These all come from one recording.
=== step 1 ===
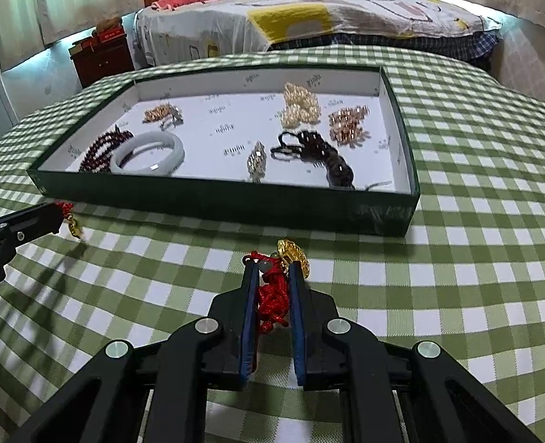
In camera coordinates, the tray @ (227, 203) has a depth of 6.7 inches.
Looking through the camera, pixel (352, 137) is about 9.0 inches away.
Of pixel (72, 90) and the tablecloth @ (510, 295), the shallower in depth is the tablecloth @ (510, 295).
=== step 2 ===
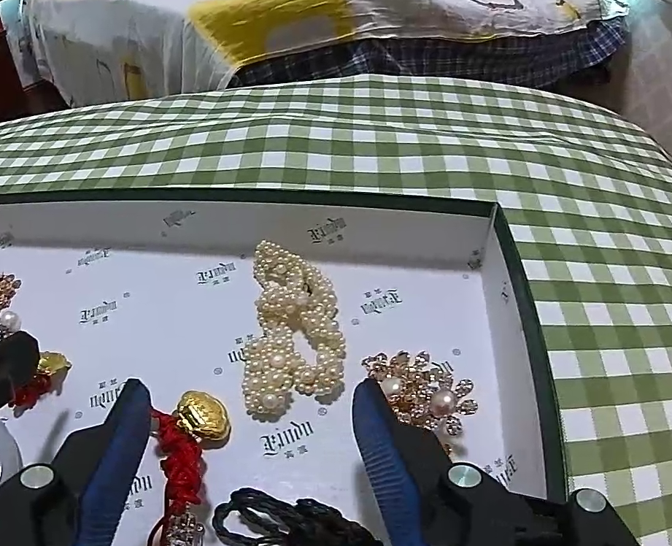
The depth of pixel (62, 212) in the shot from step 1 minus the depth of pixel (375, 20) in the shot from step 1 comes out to -19.2 inches.
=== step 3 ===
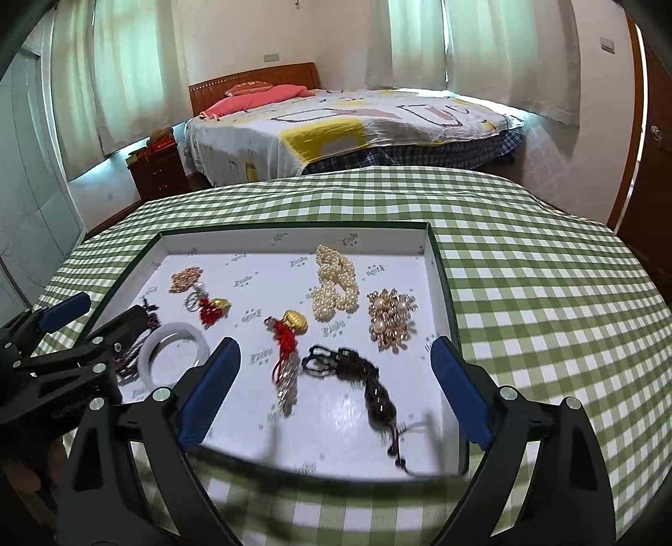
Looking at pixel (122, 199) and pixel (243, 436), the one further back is pixel (122, 199).
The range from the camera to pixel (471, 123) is 34.1 inches.
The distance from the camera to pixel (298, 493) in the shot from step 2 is 5.3 inches.
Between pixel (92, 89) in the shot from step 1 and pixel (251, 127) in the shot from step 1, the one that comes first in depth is pixel (251, 127) in the shot from step 1.
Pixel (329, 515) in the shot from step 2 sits 4.5 inches from the camera.
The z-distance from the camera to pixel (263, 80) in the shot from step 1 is 12.2 inches.
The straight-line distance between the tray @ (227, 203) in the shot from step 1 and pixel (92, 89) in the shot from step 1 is 21.5 inches.
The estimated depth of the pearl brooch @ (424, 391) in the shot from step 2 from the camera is 5.8 inches.
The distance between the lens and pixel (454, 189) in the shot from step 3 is 15.8 inches.
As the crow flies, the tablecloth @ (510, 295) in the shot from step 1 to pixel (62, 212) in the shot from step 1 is 11.1 inches.
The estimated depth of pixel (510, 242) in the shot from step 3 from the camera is 10.1 inches.
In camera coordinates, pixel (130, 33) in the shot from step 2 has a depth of 21.4 inches.
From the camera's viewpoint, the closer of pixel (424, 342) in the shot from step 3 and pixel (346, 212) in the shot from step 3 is pixel (424, 342) in the shot from step 3.
